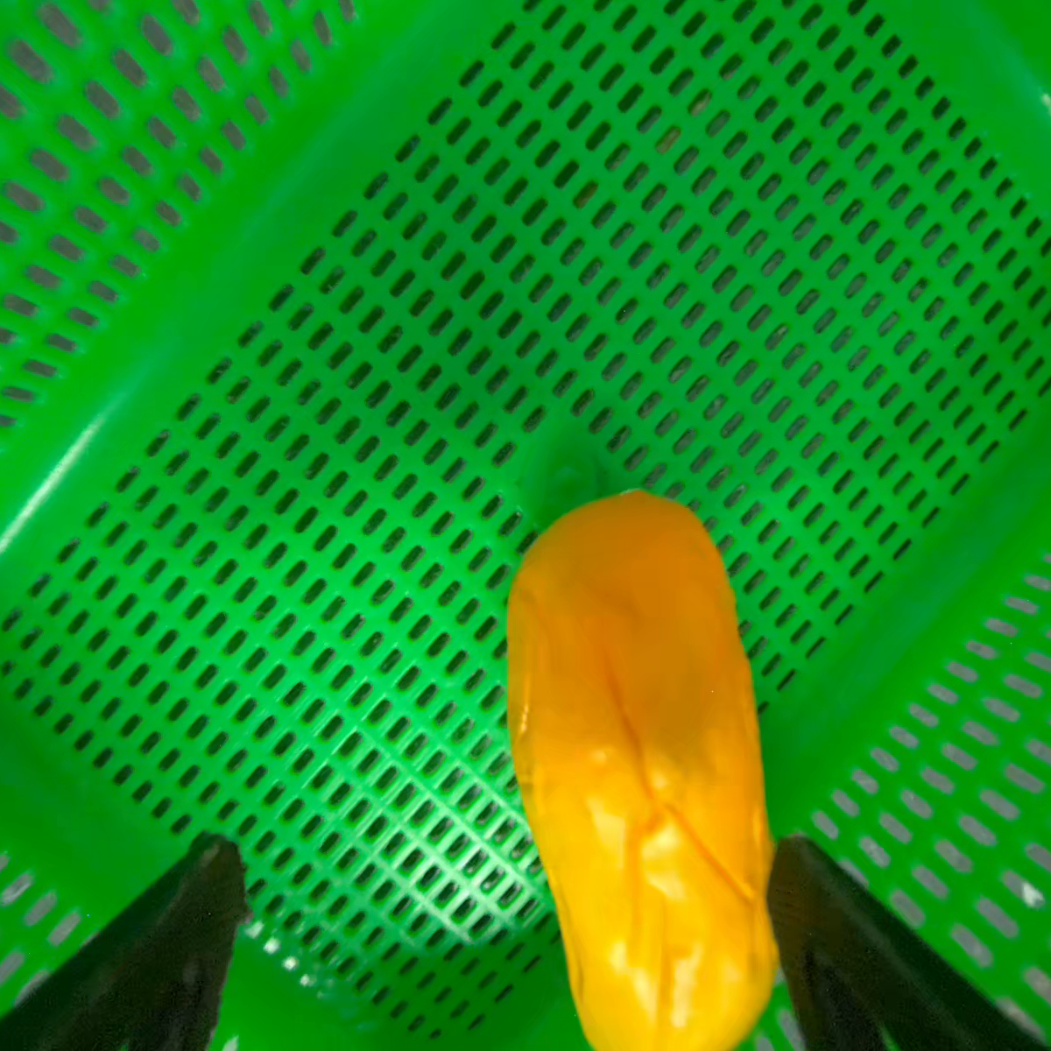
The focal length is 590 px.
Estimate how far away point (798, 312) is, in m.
0.159
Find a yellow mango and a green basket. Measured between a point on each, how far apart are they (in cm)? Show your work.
Yellow mango: at (631, 713), depth ≈ 11.0 cm
Green basket: at (200, 312), depth ≈ 14.5 cm
Gap across the image ≈ 12.9 cm
Depth gap = 14.5 − 11.0 = 3.5 cm
Straight-line distance = √(gap across the image² + depth gap²) = √(12.9² + 3.5²) = 13.4 cm
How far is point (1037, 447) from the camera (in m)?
0.165
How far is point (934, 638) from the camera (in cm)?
16.6
